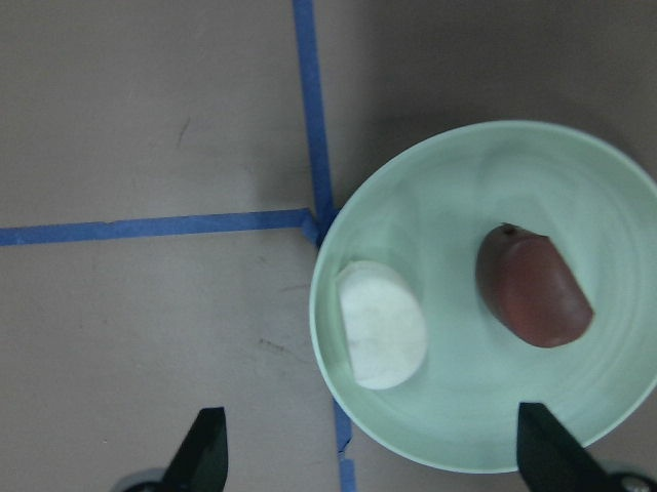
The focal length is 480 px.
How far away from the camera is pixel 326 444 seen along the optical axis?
301 mm

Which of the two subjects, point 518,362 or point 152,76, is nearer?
point 152,76

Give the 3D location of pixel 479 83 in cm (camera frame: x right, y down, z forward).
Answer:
(7.6, -8.4, 24.3)

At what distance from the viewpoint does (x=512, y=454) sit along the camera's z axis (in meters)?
0.280

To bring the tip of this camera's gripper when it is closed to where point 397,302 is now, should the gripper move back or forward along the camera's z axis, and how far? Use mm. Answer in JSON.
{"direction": "forward", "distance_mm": 72}

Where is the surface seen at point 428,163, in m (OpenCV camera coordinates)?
(0.049, -0.042, 0.239)

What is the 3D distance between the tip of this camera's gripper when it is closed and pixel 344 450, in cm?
15.9

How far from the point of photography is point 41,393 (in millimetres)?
287

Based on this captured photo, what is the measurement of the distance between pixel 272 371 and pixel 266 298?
0.154 feet

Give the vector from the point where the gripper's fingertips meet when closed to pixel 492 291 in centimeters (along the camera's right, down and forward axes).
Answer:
(6.7, -3.6, 7.5)

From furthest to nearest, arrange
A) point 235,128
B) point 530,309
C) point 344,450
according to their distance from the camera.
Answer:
point 344,450
point 235,128
point 530,309

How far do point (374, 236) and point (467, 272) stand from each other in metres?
0.057

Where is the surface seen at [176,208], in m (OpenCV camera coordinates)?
(-0.084, -0.021, 0.259)

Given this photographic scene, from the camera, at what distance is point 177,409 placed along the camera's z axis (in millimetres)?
292

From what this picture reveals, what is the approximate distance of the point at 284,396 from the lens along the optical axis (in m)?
0.291

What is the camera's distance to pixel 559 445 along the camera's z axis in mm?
119

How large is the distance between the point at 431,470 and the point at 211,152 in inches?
9.45

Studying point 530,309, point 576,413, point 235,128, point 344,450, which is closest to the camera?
point 530,309

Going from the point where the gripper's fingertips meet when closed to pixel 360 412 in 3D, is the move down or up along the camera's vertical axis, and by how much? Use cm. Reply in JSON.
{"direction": "down", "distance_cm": 3.5}

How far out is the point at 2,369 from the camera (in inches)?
11.12

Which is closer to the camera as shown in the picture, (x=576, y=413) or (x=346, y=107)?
(x=346, y=107)

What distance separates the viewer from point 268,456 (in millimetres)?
303

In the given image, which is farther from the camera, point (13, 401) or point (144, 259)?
point (13, 401)

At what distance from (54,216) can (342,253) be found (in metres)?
0.157

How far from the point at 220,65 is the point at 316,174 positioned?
7.3cm

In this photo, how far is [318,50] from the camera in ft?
0.782

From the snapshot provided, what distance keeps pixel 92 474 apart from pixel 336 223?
0.231 metres
